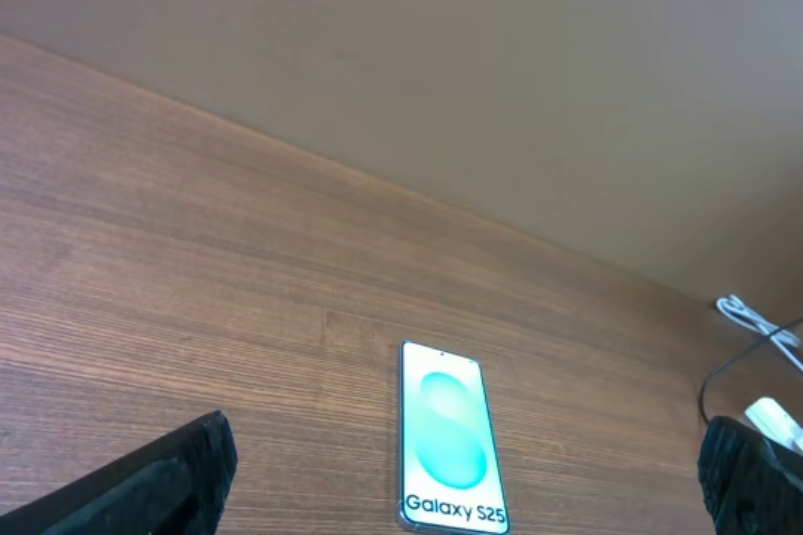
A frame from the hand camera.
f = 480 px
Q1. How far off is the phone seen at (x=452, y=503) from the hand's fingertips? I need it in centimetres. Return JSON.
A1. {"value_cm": 21.4}

